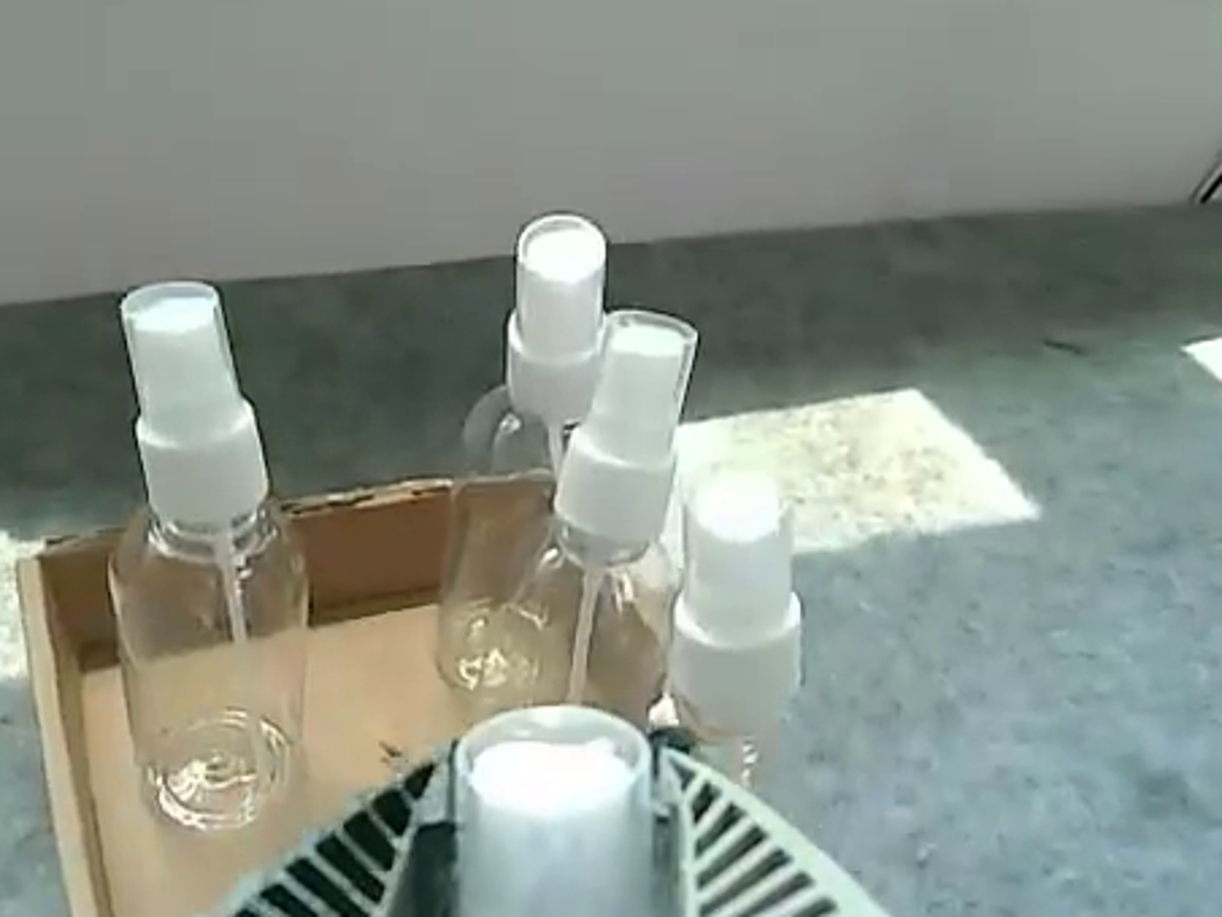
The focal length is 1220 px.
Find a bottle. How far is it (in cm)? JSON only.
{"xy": [206, 572], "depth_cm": 24.5}
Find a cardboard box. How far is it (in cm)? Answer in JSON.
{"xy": [141, 875], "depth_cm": 29.2}
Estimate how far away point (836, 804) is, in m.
0.34
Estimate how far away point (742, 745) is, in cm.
22.7
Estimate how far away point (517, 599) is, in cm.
28.3
